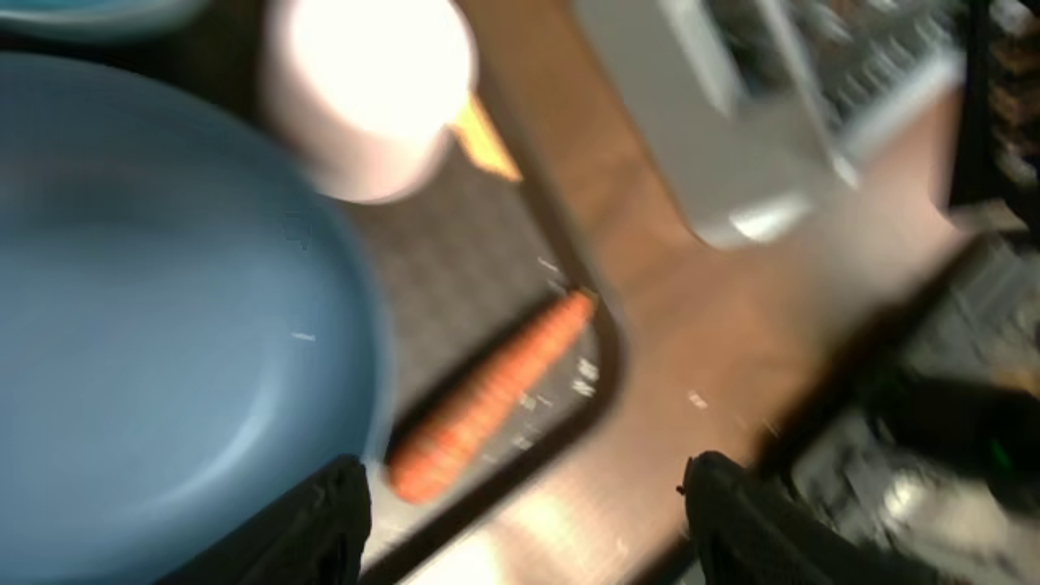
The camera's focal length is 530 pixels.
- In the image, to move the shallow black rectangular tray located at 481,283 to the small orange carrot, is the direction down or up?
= down
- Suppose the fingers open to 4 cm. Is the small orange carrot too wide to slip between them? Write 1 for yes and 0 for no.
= 0
